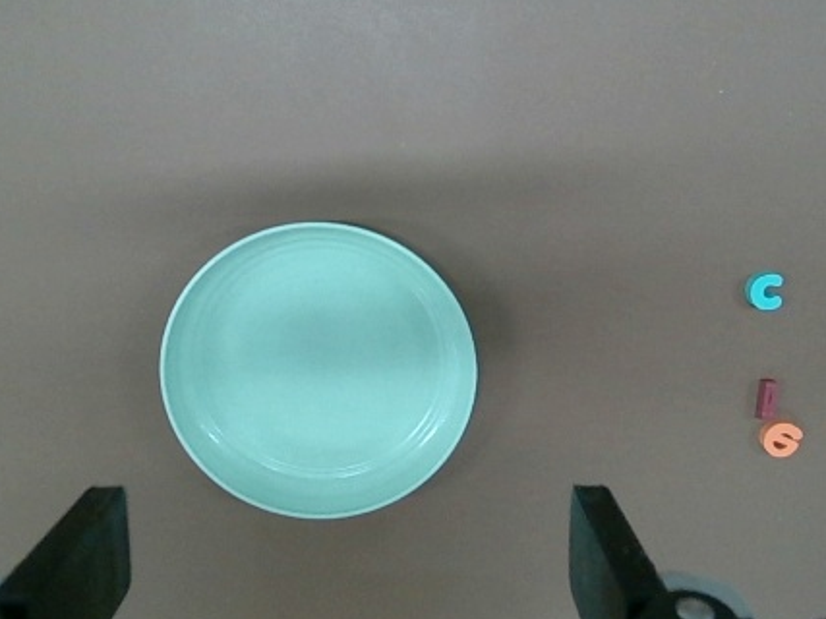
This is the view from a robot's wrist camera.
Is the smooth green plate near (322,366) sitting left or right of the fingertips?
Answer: left
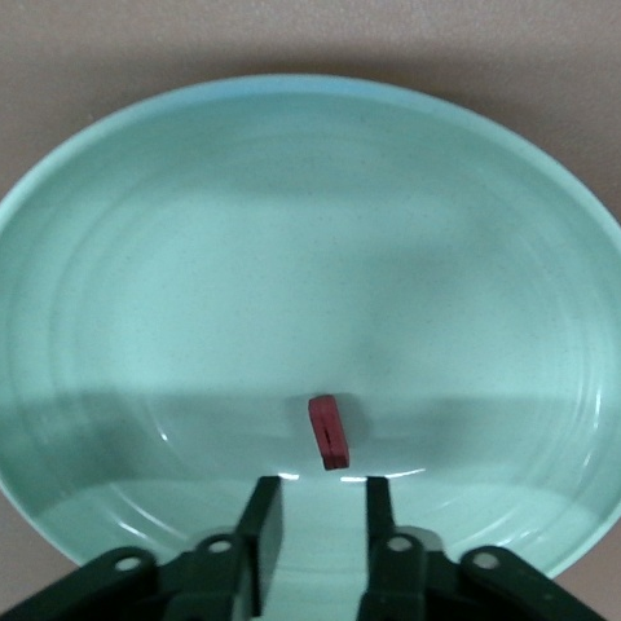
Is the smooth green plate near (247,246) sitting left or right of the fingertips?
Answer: left
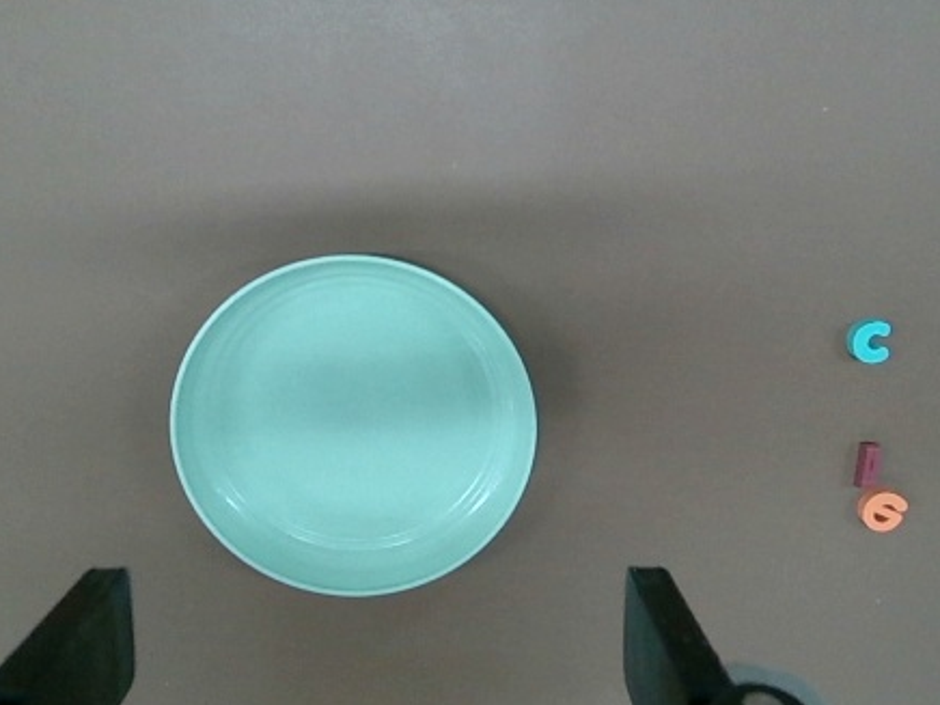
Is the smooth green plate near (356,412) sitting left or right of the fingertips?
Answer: left
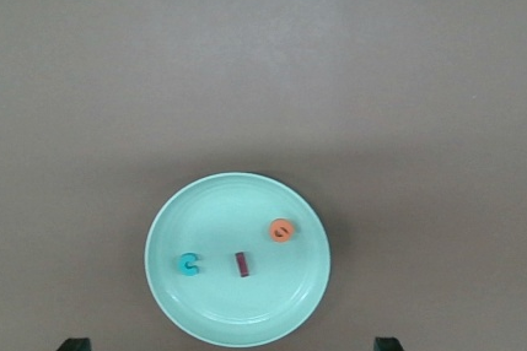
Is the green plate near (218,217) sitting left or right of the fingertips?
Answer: left
